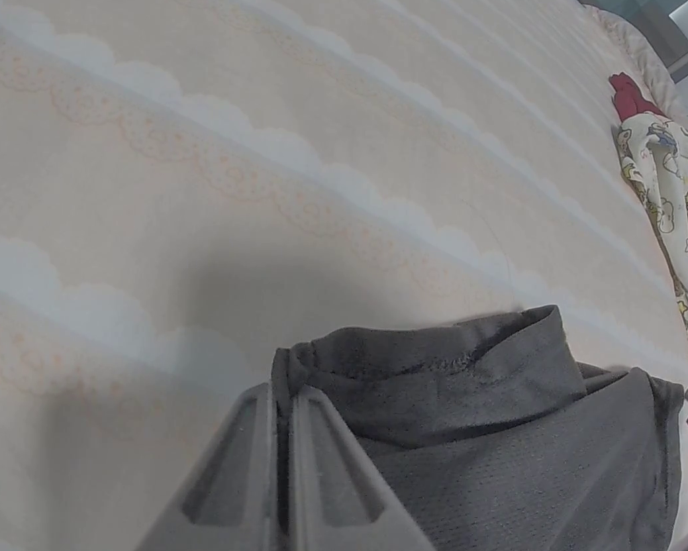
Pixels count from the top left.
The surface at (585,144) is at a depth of 28.2 centimetres.
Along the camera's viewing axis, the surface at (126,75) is 9.2 centimetres out.
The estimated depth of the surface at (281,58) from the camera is 12.8 centimetres.
